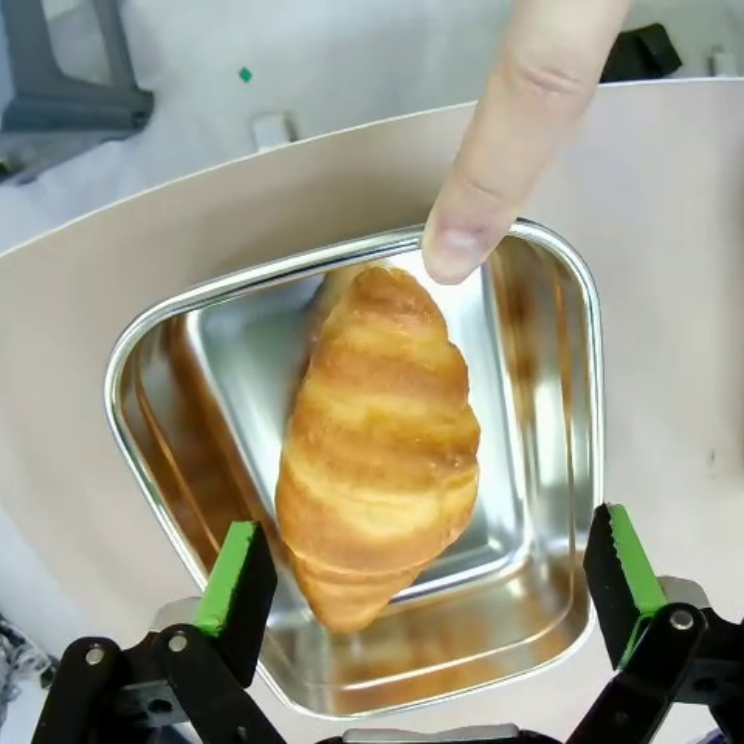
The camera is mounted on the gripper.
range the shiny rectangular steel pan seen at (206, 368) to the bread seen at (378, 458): 6.8 cm.
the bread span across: 6.0 cm.
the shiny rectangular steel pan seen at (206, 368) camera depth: 18.3 cm.
